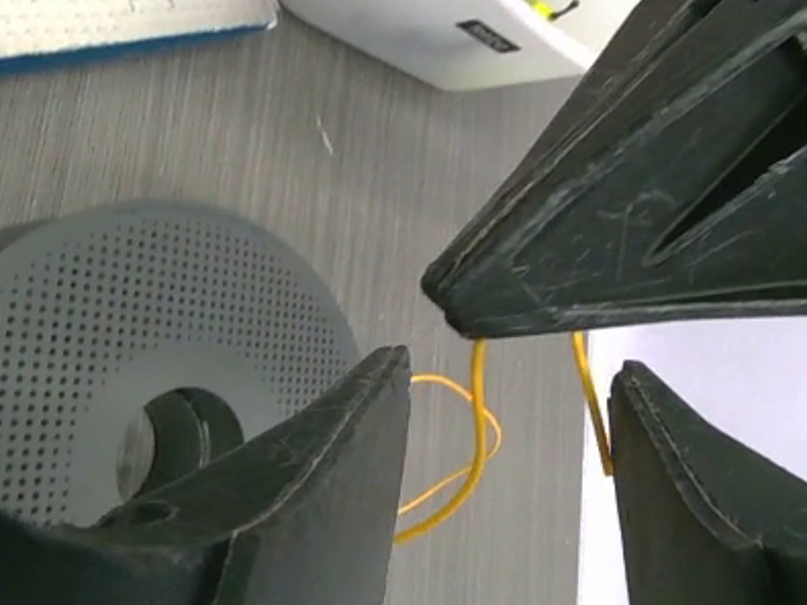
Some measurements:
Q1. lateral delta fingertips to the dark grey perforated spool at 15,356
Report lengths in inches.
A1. 6.2 inches to the left

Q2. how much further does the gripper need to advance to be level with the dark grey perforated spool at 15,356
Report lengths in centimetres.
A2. 5.8 centimetres

